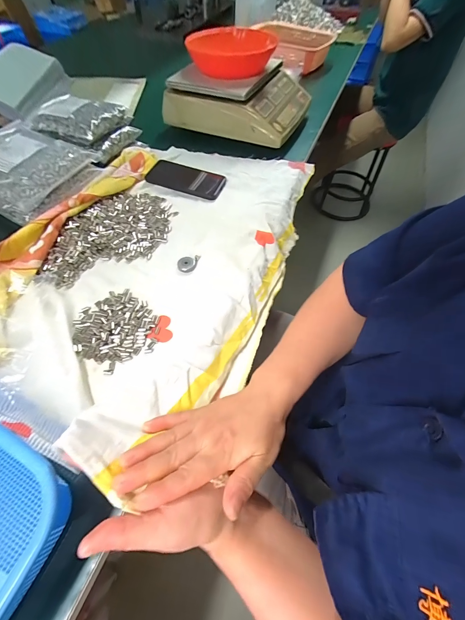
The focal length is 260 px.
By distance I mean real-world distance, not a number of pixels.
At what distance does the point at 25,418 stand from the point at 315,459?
347mm

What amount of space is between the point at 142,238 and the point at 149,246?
0.069 ft

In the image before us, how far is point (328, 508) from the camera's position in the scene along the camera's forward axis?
0.581 ft

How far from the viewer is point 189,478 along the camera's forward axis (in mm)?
204

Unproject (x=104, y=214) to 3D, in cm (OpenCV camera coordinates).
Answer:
(-24.5, -18.2, 49.1)

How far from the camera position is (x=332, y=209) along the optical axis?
5.197ft

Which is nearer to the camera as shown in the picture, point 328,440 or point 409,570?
point 409,570

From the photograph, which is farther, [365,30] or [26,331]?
[365,30]

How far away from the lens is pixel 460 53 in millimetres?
1058

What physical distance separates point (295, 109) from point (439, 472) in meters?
0.76

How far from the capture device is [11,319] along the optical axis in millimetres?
368

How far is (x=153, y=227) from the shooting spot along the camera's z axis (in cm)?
48.2

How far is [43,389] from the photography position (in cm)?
30.9

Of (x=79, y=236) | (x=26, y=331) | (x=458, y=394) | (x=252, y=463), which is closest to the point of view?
(x=458, y=394)

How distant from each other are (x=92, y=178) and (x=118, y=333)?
1.205 feet

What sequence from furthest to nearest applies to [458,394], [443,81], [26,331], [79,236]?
[443,81], [79,236], [26,331], [458,394]

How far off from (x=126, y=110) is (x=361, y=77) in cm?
166.9

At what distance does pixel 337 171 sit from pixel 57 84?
55.94 inches

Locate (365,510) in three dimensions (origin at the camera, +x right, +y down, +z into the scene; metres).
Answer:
(0.090, 0.137, 0.176)

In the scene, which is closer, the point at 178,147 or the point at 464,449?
the point at 464,449

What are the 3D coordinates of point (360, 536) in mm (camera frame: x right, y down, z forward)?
(86, 153, 174)

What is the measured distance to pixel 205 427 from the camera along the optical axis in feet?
0.77

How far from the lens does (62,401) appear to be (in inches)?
11.91
